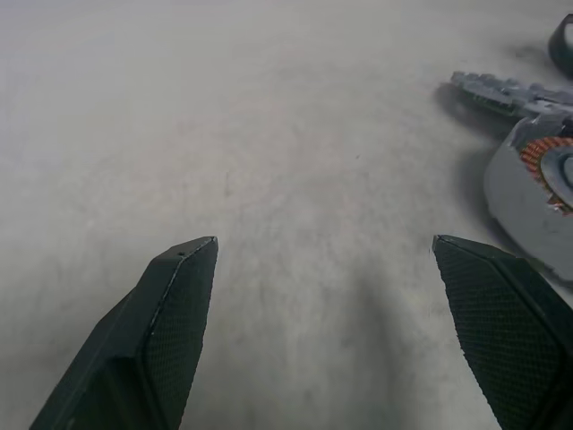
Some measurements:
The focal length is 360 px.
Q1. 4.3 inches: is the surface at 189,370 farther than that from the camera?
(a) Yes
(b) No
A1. (b)

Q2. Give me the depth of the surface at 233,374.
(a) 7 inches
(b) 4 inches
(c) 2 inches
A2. (b)

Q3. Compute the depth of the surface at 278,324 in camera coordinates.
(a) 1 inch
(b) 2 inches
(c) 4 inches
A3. (c)

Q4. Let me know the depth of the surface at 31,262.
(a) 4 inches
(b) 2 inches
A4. (a)

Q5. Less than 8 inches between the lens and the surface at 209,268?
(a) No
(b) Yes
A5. (b)

